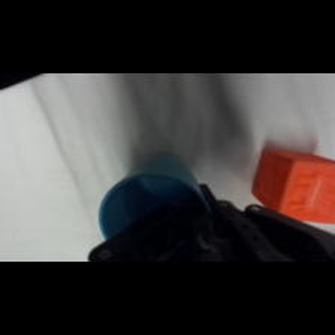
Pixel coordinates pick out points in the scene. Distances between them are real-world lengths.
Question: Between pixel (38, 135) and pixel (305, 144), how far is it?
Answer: about 290 mm

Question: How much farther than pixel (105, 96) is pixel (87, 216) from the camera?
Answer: about 40 mm

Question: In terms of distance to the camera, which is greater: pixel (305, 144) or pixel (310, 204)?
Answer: pixel (305, 144)

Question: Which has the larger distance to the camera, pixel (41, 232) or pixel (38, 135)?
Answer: pixel (41, 232)

